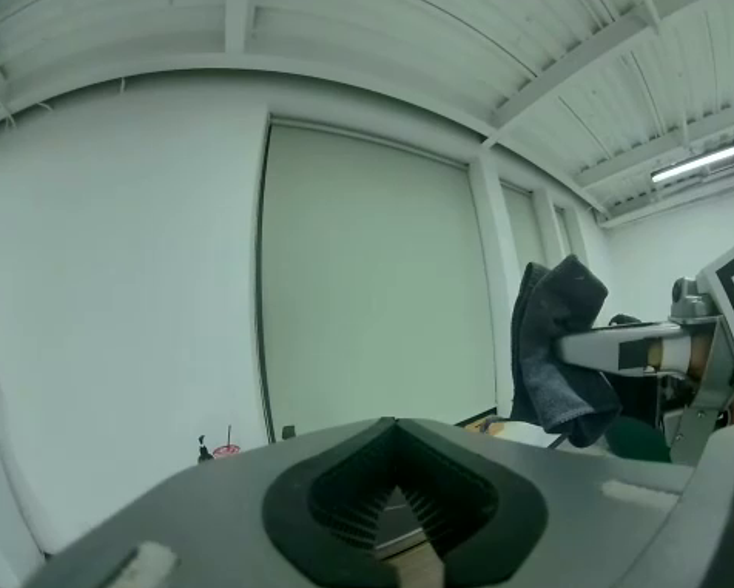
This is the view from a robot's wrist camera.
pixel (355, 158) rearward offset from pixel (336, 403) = 23.4 cm
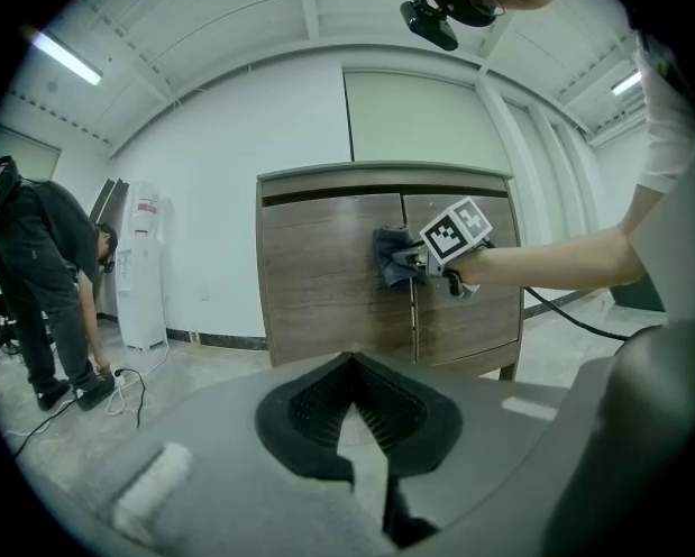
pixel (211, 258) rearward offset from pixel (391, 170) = 55.2 cm
